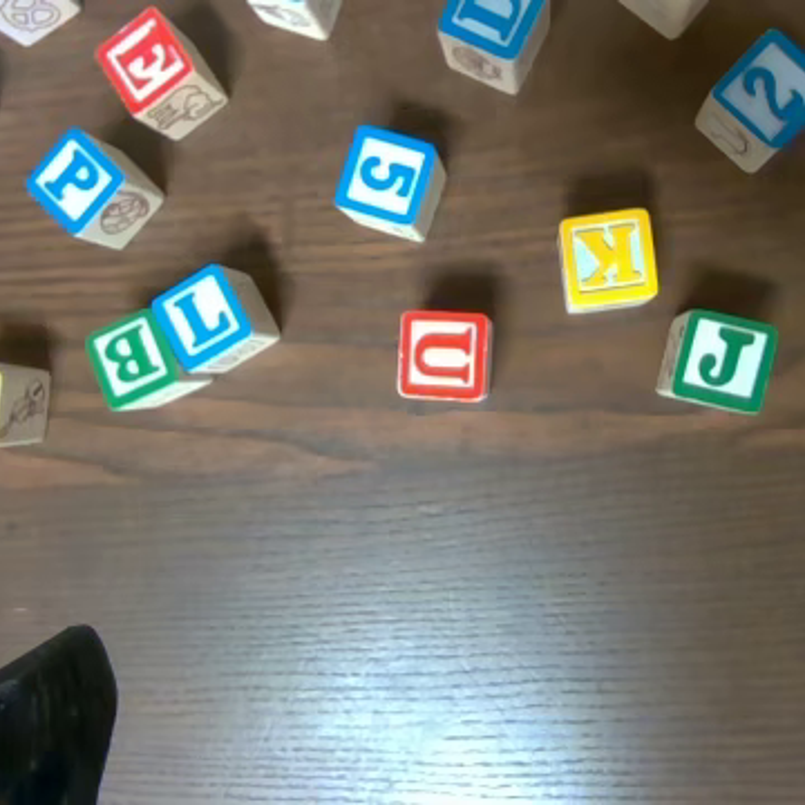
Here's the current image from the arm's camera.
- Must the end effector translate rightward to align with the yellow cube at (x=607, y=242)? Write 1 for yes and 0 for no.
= 1
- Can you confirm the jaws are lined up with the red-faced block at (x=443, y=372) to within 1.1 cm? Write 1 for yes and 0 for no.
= 0
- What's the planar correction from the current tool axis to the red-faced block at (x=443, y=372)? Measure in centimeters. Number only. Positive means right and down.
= (-0.4, 2.5)
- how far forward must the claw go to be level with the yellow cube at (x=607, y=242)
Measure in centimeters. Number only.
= 17.3
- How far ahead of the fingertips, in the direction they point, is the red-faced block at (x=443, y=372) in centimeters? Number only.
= 16.2
